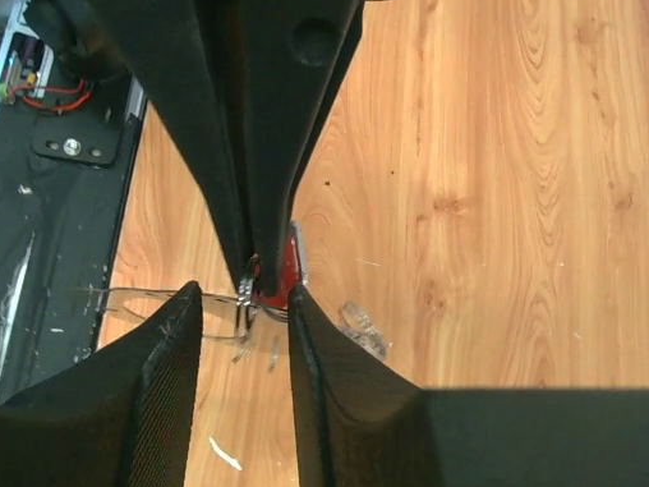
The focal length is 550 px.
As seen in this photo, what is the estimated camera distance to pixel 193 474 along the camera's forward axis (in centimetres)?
41.3

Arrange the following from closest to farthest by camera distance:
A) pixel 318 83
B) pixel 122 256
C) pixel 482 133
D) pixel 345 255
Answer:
pixel 318 83
pixel 122 256
pixel 345 255
pixel 482 133

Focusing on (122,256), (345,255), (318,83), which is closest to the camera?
(318,83)

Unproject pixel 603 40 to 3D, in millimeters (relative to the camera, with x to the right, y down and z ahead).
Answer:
(293, -215, 603)

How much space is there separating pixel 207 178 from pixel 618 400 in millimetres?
89

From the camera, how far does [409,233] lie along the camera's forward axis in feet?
1.640

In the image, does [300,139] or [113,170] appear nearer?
[300,139]

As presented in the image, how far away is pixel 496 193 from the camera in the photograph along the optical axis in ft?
1.740

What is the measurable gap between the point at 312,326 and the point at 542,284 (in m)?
0.458

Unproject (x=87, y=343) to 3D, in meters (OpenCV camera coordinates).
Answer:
(-0.185, 0.078, 0.414)

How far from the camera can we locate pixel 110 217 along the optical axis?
0.436m

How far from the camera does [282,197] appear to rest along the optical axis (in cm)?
11.4

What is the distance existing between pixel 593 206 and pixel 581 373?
0.521ft

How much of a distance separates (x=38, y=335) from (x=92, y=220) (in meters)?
0.099

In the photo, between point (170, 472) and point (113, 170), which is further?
point (113, 170)

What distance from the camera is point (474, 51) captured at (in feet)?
1.838

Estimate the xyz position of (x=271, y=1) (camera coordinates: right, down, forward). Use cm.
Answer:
(-0.8, -3.5, 7.7)

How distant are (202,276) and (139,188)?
9.2 centimetres

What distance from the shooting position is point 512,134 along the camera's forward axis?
549 mm

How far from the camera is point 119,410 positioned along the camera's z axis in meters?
0.065

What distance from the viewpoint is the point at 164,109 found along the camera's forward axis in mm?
97
